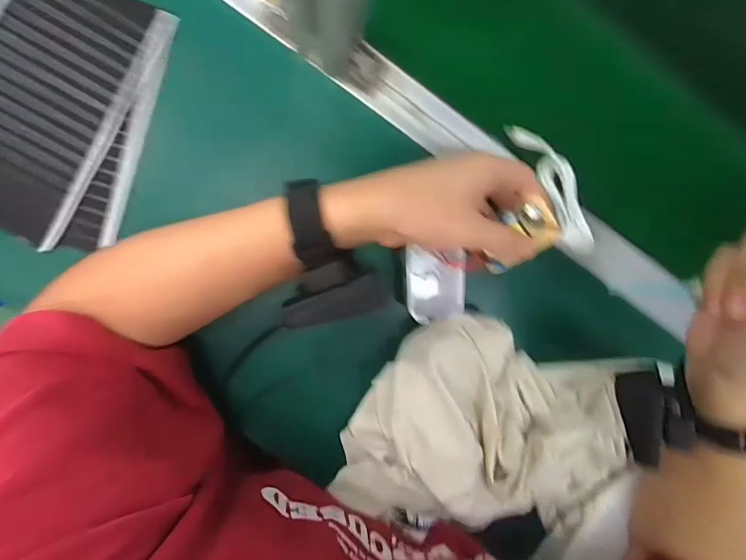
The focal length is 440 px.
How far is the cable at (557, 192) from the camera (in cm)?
37.7
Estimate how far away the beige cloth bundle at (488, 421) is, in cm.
36.9
